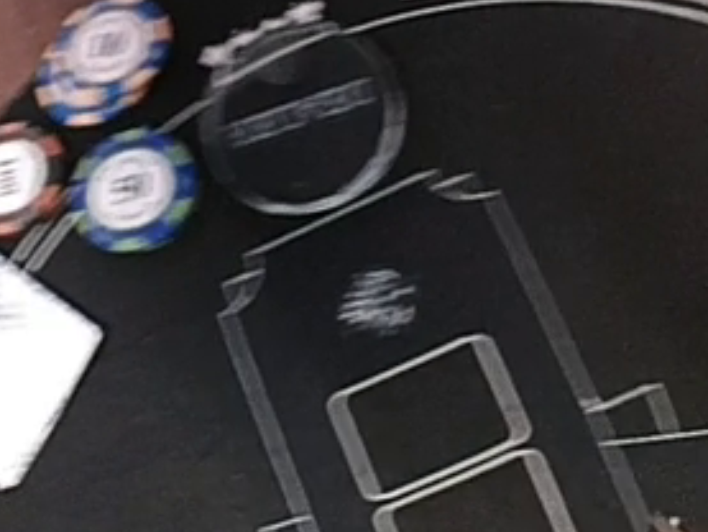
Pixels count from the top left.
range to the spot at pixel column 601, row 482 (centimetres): 23
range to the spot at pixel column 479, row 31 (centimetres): 26
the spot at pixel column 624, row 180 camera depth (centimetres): 25
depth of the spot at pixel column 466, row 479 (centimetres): 24
